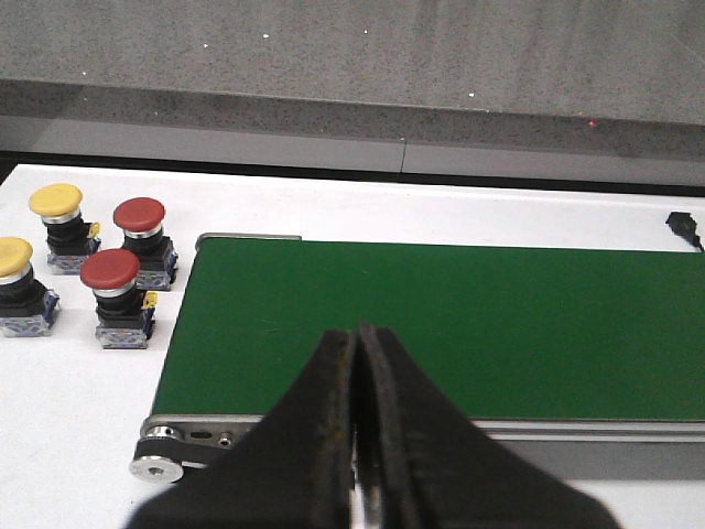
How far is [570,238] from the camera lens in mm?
551

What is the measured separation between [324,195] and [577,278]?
27.3cm

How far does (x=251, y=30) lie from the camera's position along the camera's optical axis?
2.158 feet

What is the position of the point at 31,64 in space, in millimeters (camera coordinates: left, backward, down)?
(324, -547, -176)

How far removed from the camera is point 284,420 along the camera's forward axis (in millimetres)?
80

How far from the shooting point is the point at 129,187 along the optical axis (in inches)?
22.20

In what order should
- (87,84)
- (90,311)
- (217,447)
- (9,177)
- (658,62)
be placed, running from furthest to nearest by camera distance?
1. (658,62)
2. (9,177)
3. (87,84)
4. (90,311)
5. (217,447)

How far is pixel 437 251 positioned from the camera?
1.373 feet

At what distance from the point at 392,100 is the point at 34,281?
354 millimetres

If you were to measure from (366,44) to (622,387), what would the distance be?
1.568 feet

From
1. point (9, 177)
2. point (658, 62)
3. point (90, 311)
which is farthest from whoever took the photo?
point (658, 62)

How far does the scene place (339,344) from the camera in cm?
11.1

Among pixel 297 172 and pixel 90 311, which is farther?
pixel 297 172

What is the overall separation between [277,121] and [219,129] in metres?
0.061

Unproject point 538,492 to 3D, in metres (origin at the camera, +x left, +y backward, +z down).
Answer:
(-0.021, -0.063, 0.029)

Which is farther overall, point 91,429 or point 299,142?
point 299,142

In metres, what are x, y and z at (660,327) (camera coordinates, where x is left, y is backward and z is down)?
(-0.211, -0.375, 0.060)

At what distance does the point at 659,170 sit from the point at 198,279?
20.11 inches

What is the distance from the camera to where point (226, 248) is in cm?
40.4

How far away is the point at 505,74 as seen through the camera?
0.612 m

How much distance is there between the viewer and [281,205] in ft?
1.836

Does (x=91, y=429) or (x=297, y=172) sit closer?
(x=91, y=429)

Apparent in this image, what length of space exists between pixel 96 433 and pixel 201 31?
18.48 inches
